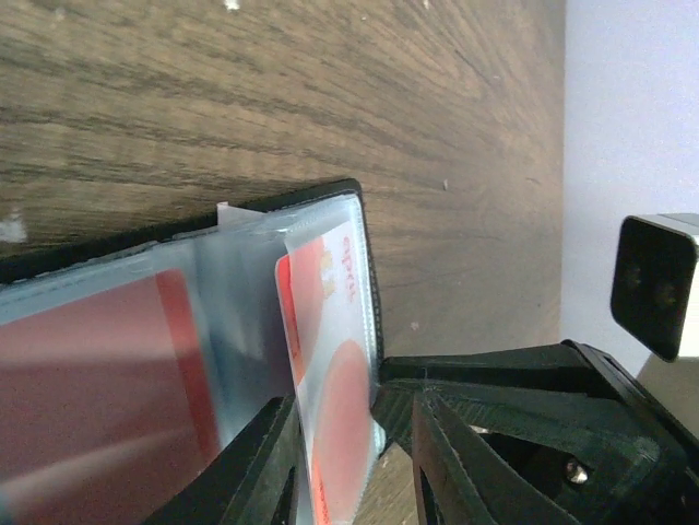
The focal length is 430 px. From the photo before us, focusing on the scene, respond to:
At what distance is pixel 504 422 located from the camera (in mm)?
130

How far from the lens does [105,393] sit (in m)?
0.08

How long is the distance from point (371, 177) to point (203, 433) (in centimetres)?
10.6

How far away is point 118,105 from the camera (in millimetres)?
83

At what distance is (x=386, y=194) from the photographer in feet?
0.57

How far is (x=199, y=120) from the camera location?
0.10 meters

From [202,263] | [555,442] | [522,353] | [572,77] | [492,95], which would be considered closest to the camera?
[202,263]

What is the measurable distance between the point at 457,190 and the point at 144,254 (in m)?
0.19

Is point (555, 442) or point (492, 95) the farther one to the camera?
point (492, 95)

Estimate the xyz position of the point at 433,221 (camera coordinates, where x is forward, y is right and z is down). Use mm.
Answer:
(213, 39, -22)

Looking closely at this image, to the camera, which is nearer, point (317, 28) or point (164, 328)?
point (164, 328)

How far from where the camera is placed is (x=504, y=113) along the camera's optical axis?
0.32 m

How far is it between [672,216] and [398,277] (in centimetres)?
10.1

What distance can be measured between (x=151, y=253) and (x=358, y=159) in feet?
0.29

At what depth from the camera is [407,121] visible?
0.19 m

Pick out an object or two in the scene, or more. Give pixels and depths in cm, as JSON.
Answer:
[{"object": "card holder", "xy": [236, 284], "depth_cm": 10.1}, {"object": "red card", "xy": [98, 372], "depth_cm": 7.7}, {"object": "white card", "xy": [333, 405], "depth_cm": 12.0}]

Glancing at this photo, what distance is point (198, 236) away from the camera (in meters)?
0.10

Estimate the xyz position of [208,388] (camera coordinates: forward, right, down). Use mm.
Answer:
(96, -33, 28)
